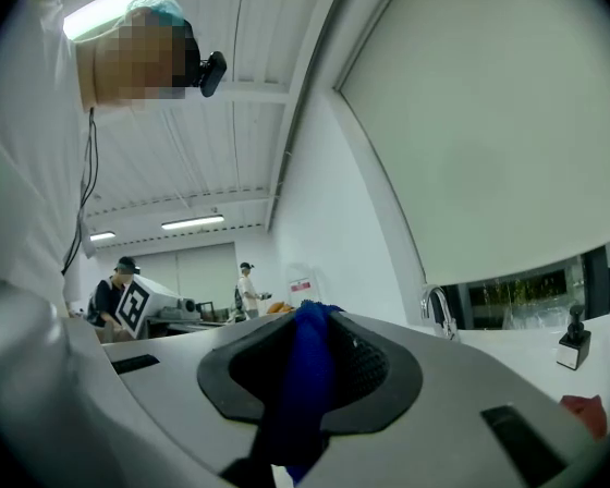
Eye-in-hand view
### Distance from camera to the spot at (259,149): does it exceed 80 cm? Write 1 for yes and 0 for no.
1

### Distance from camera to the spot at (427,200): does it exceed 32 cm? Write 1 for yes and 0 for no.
1

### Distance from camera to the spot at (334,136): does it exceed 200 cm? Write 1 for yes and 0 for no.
0

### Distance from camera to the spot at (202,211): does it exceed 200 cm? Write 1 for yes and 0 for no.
1

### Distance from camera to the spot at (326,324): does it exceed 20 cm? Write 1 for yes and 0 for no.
0

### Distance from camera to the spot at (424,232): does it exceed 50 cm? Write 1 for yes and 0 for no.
1

